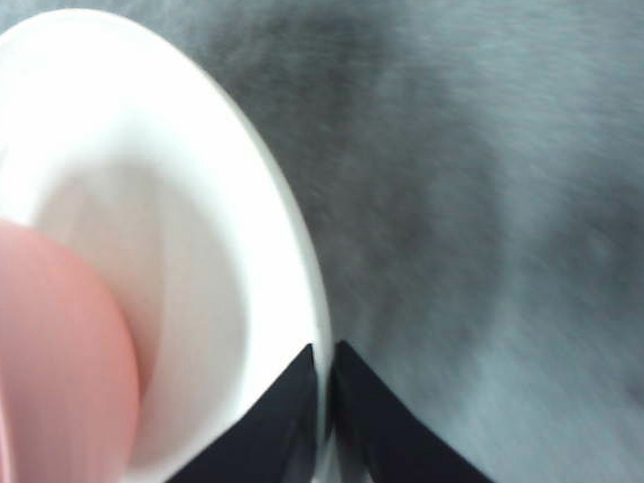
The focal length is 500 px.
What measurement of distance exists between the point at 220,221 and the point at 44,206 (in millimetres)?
84

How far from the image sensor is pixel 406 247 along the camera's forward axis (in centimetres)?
17.5

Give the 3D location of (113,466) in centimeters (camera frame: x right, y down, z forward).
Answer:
(-5.8, 6.3, 14.2)

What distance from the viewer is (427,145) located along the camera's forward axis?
0.17m

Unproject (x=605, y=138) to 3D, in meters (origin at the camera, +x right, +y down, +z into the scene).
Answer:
(0.082, -0.030, 0.146)

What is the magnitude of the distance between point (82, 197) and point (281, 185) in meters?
0.09

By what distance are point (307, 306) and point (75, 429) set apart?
6.6cm

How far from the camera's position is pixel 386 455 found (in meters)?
0.08

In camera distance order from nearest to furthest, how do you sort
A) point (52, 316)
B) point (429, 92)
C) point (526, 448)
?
point (52, 316)
point (526, 448)
point (429, 92)

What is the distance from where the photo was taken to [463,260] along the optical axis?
16.4 cm

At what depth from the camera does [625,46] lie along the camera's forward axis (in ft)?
0.47

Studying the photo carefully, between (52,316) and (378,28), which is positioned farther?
(378,28)

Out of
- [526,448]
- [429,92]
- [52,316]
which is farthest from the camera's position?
[429,92]

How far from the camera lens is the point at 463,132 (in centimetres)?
16.7

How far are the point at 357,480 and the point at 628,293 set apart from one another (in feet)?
0.32

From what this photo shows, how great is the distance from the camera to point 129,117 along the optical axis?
15.6cm

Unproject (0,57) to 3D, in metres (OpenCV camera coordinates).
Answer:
(-0.108, -0.062, 0.171)

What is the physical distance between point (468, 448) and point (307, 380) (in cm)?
8.5

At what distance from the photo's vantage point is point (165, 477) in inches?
5.88

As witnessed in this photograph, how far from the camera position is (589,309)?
145 millimetres

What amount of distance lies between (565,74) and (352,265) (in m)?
0.09

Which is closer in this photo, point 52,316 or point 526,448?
point 52,316
